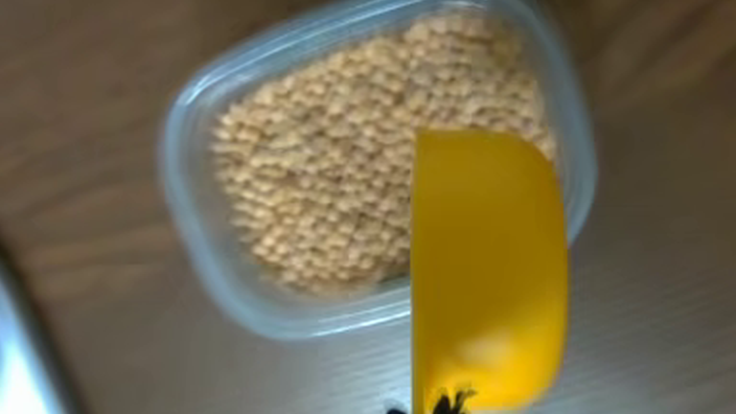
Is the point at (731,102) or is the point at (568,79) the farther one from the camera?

It would be the point at (731,102).

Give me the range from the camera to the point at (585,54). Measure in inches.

Maybe 11.1 inches.

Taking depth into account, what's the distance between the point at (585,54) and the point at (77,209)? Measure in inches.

About 10.7 inches.

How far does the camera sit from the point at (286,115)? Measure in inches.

I'd estimate 10.3 inches.

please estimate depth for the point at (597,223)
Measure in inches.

It's roughly 11.7 inches from the lens.

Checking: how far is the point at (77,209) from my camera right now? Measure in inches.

About 13.5 inches.

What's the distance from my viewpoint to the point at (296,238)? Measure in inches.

Estimated at 10.4 inches.

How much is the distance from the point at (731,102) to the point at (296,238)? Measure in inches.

It's about 8.0 inches.

